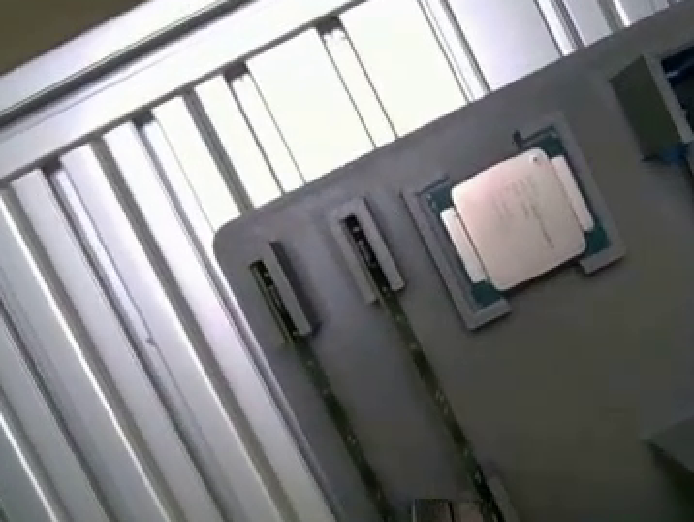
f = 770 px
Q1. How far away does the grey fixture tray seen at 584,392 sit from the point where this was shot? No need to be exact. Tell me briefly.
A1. About 283 mm.

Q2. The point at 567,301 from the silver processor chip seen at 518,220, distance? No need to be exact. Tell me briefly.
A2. Best guess: 39 mm.

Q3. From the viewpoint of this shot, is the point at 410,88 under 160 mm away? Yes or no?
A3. No

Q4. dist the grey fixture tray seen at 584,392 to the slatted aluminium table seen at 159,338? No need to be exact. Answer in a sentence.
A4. It comes to 165 mm.

